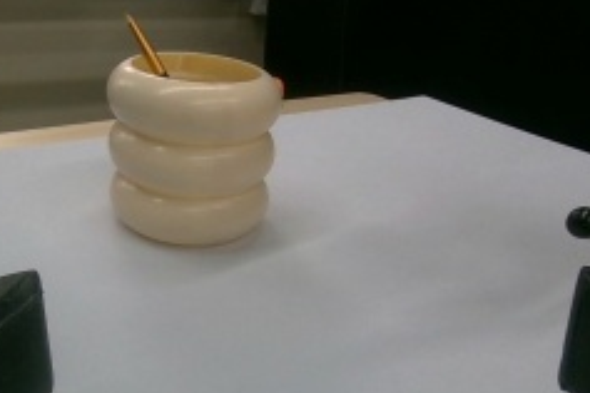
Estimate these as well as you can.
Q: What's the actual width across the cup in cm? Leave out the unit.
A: 9.5
